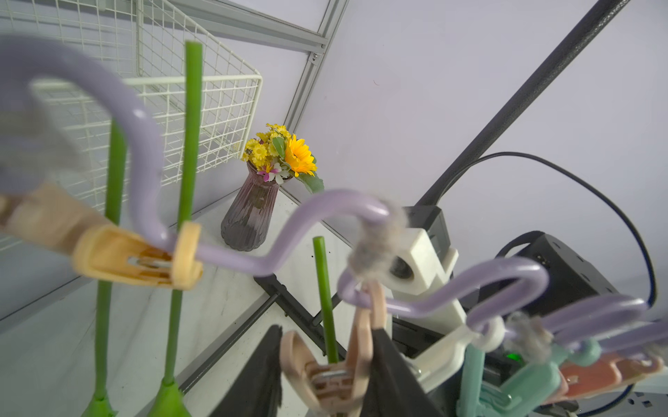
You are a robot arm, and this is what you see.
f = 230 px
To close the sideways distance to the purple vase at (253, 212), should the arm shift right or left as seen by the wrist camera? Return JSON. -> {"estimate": "left"}
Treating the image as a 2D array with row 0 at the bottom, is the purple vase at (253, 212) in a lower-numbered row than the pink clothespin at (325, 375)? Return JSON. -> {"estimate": "no"}
